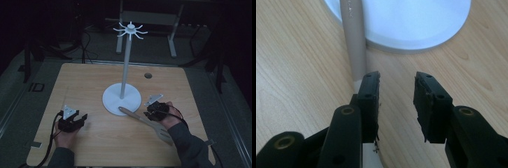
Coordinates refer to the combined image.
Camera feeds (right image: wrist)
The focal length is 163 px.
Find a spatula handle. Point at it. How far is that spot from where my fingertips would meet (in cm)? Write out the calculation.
Where the fingertips would meet: at (393, 87), depth ~ 11.2 cm
Spatula handle: at (354, 33), depth ~ 16.6 cm
Forward = object depth - fingertip depth = 16.6 - 11.2 = 5.4 cm
Right of the fingertips ~ -3.6 cm
Down from the fingertips ~ -5.2 cm
Straight-line distance = sqrt(forward**2 + right**2 + down**2) = sqrt(5.4**2 + (-3.6)**2 + (-5.2)**2) = 8.3 cm
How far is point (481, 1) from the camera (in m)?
0.245
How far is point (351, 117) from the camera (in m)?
0.068
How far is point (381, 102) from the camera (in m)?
0.180
